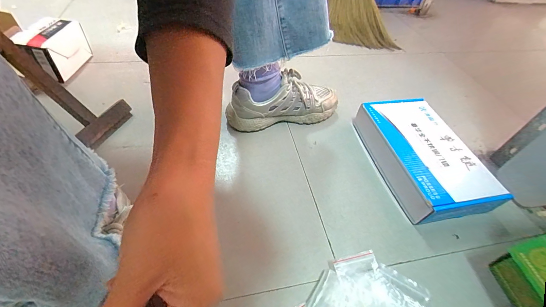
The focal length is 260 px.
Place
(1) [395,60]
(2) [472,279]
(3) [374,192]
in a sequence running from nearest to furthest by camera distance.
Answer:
(2) [472,279] < (3) [374,192] < (1) [395,60]

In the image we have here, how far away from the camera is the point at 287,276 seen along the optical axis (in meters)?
0.352

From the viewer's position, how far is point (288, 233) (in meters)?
0.396

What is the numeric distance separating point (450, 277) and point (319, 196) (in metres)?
0.217

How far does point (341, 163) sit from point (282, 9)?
0.289 metres

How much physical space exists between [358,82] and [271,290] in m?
0.583

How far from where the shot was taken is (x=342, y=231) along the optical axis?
1.320 ft

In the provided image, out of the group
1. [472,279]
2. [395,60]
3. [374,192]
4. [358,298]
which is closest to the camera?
[358,298]

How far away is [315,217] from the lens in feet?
1.368

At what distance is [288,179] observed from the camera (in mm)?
463

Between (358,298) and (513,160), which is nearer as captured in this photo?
(358,298)

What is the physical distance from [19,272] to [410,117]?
58.3cm

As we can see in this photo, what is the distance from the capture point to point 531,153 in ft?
1.449

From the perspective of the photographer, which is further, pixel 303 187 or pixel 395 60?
pixel 395 60

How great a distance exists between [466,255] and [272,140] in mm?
370

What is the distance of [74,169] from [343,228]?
354 millimetres

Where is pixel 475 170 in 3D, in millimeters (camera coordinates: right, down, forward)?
(347, 29, 438)

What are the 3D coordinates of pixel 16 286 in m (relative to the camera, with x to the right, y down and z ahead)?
(-0.120, 0.062, 0.120)

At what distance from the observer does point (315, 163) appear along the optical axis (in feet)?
1.614

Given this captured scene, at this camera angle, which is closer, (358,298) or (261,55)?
(358,298)

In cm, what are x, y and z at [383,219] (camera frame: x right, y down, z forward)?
(18.4, 11.1, 42.6)

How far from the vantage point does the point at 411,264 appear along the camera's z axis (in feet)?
1.238

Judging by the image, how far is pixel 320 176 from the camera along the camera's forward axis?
0.473 meters
